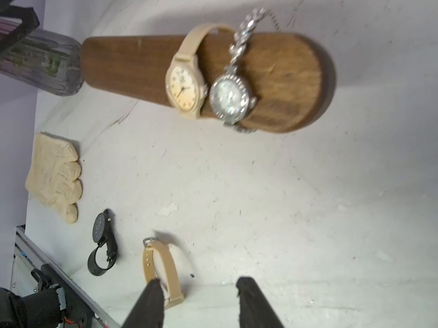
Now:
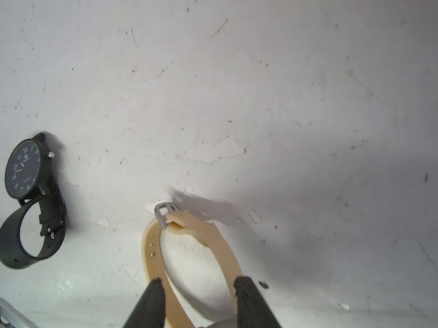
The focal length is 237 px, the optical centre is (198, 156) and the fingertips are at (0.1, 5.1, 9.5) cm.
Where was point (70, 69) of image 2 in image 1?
[115, 177]
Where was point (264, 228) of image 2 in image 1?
[189, 245]
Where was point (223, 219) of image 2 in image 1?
[174, 242]
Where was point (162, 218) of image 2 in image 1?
[145, 244]
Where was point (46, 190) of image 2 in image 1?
[107, 237]
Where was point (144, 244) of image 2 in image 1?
[142, 260]
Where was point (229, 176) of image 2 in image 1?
[174, 221]
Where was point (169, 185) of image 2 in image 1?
[153, 228]
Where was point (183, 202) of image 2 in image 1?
[159, 236]
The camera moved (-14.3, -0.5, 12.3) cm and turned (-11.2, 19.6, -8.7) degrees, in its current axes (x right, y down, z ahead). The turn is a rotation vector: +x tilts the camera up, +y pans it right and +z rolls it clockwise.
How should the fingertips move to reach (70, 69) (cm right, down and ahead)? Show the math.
In image 1: (115, 177)
Lens distortion: small
Corrected for the turn = (115, 177) rotated by (11.2, -19.6, 8.7) degrees = (7, 107)
Parallax in x = 7 − 70 = -63 px
Pixels from centre = 7 − 198 = -191 px
Depth = (focal length × move right − pixels from centre × move ahead) / parallax = (237 × (-14.3) − (-191) × 12.3) / (-63) = (-3389.1 − (-2349.3)) / (-63) = -1039.8 / (-63) = 16.5 cm
Right of the camera ≈ -8.9 cm
Down from the camera ≈ -5.6 cm
From the fingertips = (right, down, depth) − fingertips = (-8.9, -5.6, 16.5) − (0.1, 5.1, 9.5) = (-9.0, -10.7, 7.0) cm
Would the fingertips close on that exact spot? no
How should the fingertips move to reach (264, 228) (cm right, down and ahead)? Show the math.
In image 1: (189, 245)
Lens distortion: small
Corrected for the turn = (189, 245) rotated by (11.2, -19.6, 8.7) degrees = (95, 191)
Parallax in x = 95 − 264 = -169 px
Pixels from centre = 95 − 198 = -103 px
Depth = (focal length × move right − pixels from centre × move ahead) / parallax = (237 × (-14.3) − (-103) × 12.3) / (-169) = (-3389.1 − (-1266.9)) / (-169) = -2122.2 / (-169) = 12.6 cm
Right of the camera ≈ 3.5 cm
Down from the camera ≈ 3.6 cm
From the fingertips = (right, down, depth) − fingertips = (3.5, 3.6, 12.6) − (0.1, 5.1, 9.5) = (3.4, -1.5, 3.1) cm
Would the fingertips close on that exact spot? no
